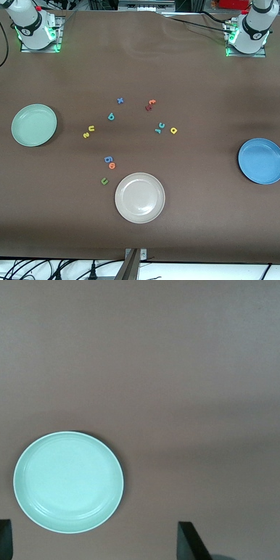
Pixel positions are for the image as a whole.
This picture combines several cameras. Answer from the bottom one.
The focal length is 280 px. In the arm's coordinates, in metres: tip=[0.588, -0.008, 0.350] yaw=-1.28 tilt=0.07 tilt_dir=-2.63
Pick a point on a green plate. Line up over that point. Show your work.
Green plate: at (68, 481)
Spot straight below the gripper: (104, 421)
Error right in the picture ≈ -0.070 m
Error up in the picture ≈ -0.112 m
Picture right, in the arm's axes = (cos(yaw), sin(yaw)) = (cos(-1.28), sin(-1.28)) = (0.287, -0.958)
Picture up, in the arm's axes = (-sin(yaw), cos(yaw)) = (0.958, 0.287)
Move = error right × picture right + error up × picture up = -0.070 × (0.287, -0.958) + (-0.112) × (0.958, 0.287) = (-0.127, 0.035) m
Goal = tip + move = (0.588, -0.008) + (-0.127, 0.035) = (0.461, 0.027) m
Length of the move = √((-0.127)² + 0.035²) = 0.132 m
Lined up before the move (within 0.02 m)? 0.132 ≥ 0.02, so no
